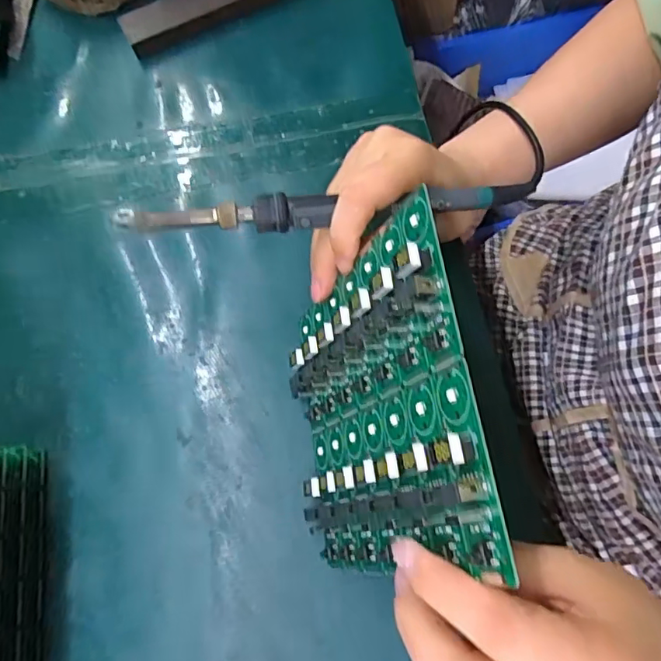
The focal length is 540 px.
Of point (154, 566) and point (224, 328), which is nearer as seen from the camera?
point (154, 566)

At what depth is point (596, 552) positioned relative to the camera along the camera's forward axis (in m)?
0.357

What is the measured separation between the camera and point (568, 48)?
330mm

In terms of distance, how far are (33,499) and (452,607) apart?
9.10 inches

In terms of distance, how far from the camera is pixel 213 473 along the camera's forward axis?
0.308m

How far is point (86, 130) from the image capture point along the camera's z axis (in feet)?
1.229

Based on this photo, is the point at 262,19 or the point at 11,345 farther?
the point at 262,19

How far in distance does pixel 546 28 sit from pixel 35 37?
951mm

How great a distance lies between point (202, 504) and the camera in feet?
0.999

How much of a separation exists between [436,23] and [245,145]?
770 millimetres

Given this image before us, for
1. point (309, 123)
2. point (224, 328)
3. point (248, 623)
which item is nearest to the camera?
point (248, 623)

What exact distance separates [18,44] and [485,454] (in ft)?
1.424

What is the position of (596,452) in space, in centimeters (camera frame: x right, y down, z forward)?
(17.1, 7.7, 34.0)

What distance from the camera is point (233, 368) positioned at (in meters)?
0.326

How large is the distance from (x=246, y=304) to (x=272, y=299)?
16 mm

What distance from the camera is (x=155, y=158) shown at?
36.5 cm

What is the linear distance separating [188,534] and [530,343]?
26.6cm

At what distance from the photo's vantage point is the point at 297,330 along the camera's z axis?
32.3 cm

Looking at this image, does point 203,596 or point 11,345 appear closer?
point 203,596

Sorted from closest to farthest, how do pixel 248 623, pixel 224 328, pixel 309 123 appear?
1. pixel 248 623
2. pixel 224 328
3. pixel 309 123

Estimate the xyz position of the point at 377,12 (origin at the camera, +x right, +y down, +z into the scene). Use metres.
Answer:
(0.037, -0.249, 0.394)

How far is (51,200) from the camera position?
0.361 m

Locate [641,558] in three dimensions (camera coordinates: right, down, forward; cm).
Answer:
(19.5, 14.1, 33.8)
